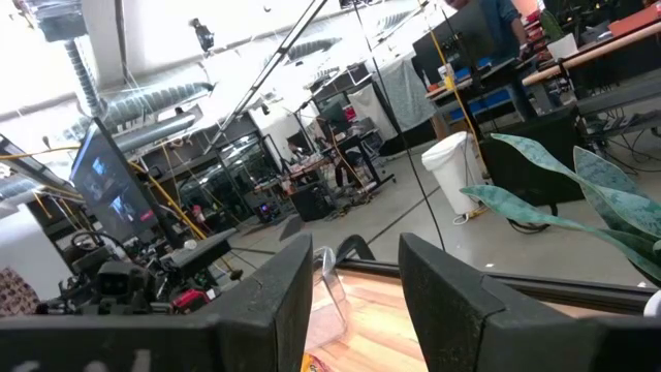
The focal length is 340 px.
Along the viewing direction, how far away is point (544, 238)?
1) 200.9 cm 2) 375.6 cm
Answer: 1
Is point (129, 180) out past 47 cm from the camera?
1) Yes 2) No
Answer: 1
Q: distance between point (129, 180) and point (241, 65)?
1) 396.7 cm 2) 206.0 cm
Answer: 1
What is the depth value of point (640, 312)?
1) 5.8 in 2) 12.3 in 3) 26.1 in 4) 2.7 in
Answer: 2
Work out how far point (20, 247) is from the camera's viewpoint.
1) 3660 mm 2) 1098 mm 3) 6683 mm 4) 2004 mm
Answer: 1
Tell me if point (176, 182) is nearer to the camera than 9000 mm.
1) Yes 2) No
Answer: 1
